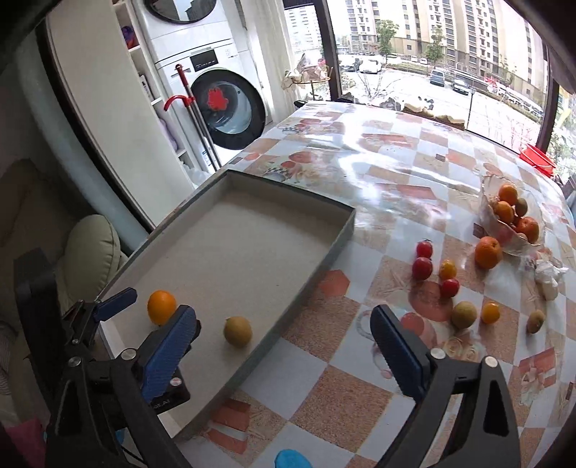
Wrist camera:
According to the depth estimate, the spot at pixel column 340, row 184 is 29.9 centimeters from the camera.
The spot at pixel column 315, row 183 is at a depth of 31.1 centimeters.
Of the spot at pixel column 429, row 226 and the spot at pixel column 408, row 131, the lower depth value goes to the spot at pixel column 429, row 226.
